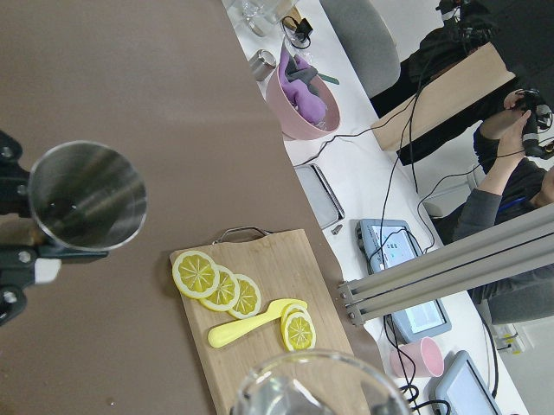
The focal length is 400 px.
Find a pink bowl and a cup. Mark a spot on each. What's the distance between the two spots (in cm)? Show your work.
Pink bowl: pixel (295, 125), depth ≈ 85.8 cm
Cup: pixel (424, 350), depth ≈ 79.1 cm
Gap in the image plane ≈ 52.3 cm
Depth gap = 85.8 - 79.1 = 6.7 cm
Straight-line distance = √(gap in the image plane² + depth gap²) = √(52.3² + 6.7²) = 52.7 cm
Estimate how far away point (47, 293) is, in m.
0.381
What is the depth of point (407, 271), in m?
0.572
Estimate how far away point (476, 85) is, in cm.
106.6
